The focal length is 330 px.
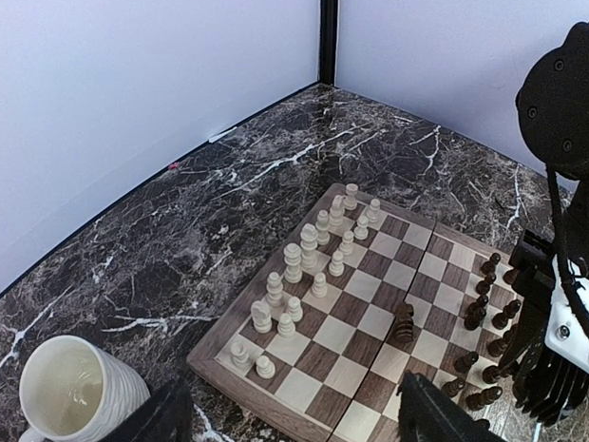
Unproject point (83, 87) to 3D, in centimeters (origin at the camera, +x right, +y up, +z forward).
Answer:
(-28.2, 17.9, 34.8)

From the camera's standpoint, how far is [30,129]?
0.312 meters

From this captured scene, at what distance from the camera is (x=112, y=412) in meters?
0.189

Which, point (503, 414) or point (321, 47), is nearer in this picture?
point (503, 414)

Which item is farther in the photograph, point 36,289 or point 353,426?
point 36,289

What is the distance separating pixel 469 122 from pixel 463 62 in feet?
0.425

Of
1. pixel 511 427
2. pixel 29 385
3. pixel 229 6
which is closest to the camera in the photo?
pixel 29 385

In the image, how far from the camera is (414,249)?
1.145 ft

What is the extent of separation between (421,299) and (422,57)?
530mm

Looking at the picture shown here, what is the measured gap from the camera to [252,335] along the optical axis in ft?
0.936

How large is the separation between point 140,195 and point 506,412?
0.545 meters

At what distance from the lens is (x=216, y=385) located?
252 millimetres

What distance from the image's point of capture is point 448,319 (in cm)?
28.8

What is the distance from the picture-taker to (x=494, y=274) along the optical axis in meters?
0.292

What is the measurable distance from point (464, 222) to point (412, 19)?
17.29 inches

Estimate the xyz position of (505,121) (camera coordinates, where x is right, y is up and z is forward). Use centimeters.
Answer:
(43.0, 20.3, 54.6)

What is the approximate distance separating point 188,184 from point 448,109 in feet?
1.791

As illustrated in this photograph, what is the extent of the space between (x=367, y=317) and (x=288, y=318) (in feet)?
0.258

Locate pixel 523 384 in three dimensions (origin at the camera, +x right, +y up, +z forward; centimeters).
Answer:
(10.4, -7.3, 10.9)

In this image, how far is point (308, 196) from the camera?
17.62 inches

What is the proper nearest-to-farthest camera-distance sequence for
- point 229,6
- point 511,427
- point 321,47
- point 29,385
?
point 29,385
point 511,427
point 229,6
point 321,47

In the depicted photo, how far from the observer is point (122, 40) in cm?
35.9

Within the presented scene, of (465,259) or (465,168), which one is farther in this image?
(465,168)
